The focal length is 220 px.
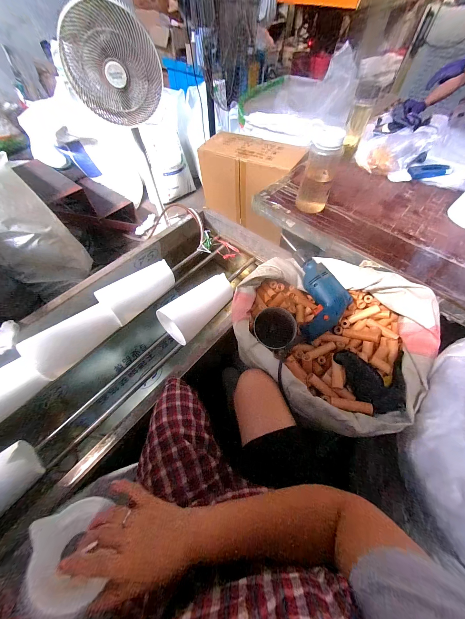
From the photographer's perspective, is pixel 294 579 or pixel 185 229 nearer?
pixel 294 579

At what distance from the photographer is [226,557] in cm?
30.0

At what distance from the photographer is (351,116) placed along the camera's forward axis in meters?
0.76

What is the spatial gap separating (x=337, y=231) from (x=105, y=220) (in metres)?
1.31

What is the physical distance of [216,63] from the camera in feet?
3.33

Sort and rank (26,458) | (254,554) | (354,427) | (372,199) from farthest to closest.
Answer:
(372,199) > (26,458) > (354,427) > (254,554)

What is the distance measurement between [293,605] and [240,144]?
1.22 m

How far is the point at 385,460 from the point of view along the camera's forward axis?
0.63 metres

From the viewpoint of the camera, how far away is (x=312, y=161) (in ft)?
2.03

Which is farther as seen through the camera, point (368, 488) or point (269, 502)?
point (368, 488)

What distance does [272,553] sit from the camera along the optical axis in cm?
30.2

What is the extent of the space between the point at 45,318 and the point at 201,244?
1.879ft

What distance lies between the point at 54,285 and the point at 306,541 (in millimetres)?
1236

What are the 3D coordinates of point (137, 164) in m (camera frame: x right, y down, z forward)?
(-0.655, -0.998, 1.536)

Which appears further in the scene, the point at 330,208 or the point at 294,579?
the point at 330,208

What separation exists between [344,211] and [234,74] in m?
0.89

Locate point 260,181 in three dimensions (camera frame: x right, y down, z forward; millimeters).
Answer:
(115, -534, 929)

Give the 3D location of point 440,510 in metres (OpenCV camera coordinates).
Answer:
(0.336, 0.326, 0.362)

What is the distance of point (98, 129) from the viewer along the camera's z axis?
1332mm

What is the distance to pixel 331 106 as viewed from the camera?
3.738 ft

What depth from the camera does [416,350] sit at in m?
0.50

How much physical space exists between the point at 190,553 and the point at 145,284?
0.60m

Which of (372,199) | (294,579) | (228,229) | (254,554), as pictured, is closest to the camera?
(294,579)
